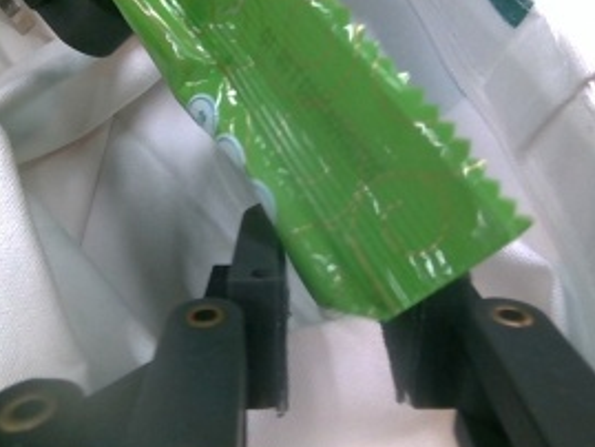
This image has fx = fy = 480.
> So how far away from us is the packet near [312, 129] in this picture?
7.9 centimetres
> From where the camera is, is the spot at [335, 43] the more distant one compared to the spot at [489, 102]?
Nope
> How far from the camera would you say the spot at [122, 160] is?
22.0 centimetres
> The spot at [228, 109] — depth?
8.5 centimetres
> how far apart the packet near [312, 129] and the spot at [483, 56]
8.8 centimetres
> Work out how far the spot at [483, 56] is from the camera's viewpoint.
14.1 centimetres
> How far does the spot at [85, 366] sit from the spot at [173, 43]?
9.6 centimetres
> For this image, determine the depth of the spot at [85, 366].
13.6 centimetres
